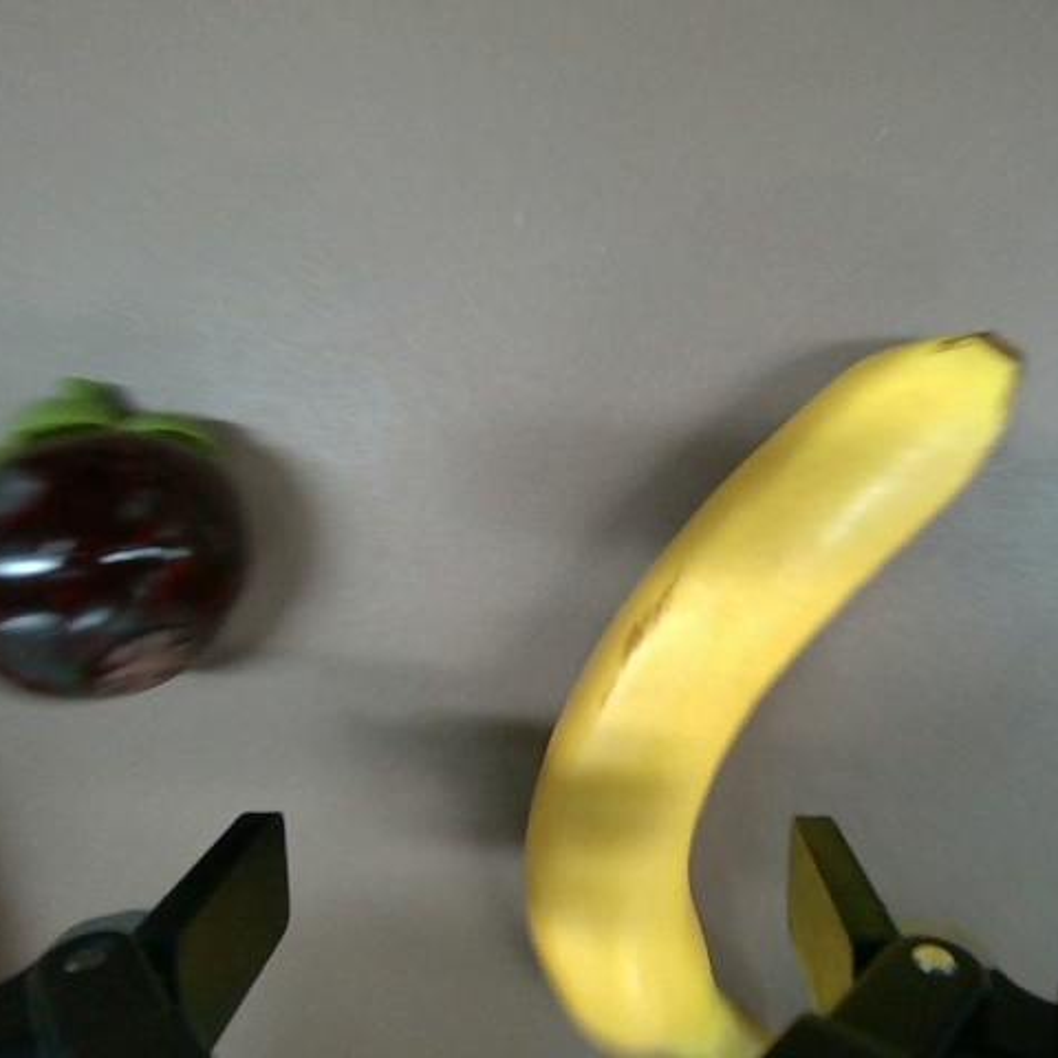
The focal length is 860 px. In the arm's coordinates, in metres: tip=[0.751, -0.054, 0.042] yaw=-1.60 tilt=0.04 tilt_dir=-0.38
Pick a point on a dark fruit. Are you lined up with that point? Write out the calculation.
Dark fruit: pixel (89, 560)
Going straight down, the gripper lands at: (542, 824)
Error right in the picture ≈ -0.084 m
Error up in the picture ≈ 0.060 m
Picture right, in the arm's axes = (cos(yaw), sin(yaw)) = (cos(-1.60), sin(-1.60)) = (-0.029, -1.000)
Picture up, in the arm's axes = (-sin(yaw), cos(yaw)) = (1.000, -0.029)
Move = error right × picture right + error up × picture up = -0.084 × (-0.029, -1.000) + 0.060 × (1.000, -0.029) = (0.062, 0.082) m
Target = tip + move = (0.751, -0.054) + (0.062, 0.082) = (0.813, 0.028) m
Length of the move = √(0.062² + 0.082²) = 0.103 m
Lined up (within 0.02 m)? 0.103 ≥ 0.02, so no
